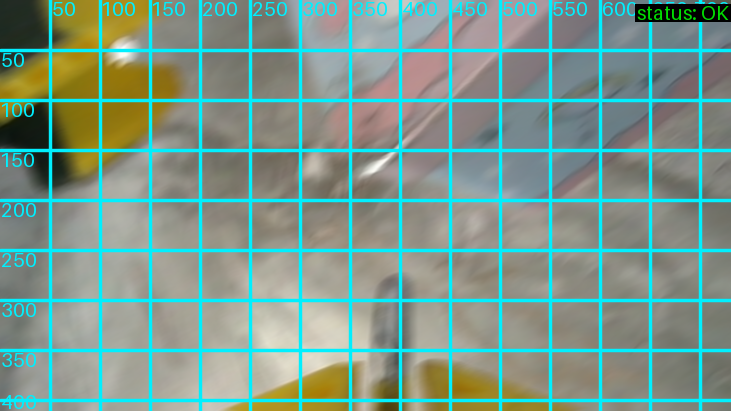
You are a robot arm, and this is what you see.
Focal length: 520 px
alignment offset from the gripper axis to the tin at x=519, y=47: right: 0.9 inches, up: 2.1 inches
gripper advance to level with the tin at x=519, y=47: 1.3 inches
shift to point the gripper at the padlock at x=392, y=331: left: 0.0 inches, up: 0.6 inches
